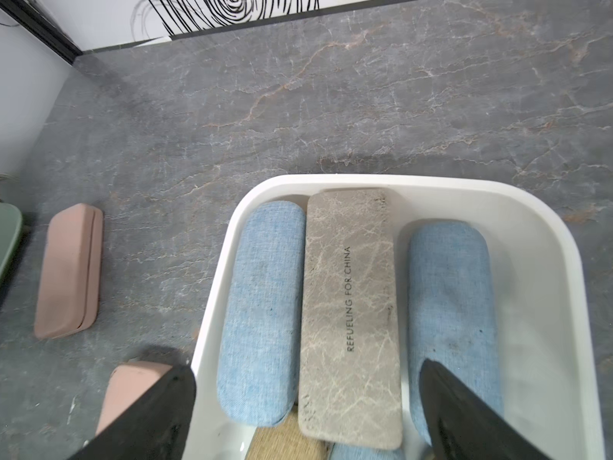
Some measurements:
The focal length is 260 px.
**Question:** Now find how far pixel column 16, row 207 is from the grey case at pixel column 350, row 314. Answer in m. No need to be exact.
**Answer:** The 3D distance between the grey case at pixel column 350, row 314 and pixel column 16, row 207 comes to 0.57m.

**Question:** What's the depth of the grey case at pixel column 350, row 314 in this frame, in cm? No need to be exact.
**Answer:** The grey case at pixel column 350, row 314 lies at roughly 18cm from the camera.

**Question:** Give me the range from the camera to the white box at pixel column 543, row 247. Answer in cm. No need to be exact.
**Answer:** The estimated depth of the white box at pixel column 543, row 247 from the camera is 16cm.

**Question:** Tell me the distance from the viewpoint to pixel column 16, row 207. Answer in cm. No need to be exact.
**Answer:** Pixel column 16, row 207 sits 42cm from the camera.

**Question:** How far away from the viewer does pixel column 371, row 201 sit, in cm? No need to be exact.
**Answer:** The depth of pixel column 371, row 201 is 20cm.

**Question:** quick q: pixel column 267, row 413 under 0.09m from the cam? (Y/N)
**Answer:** N

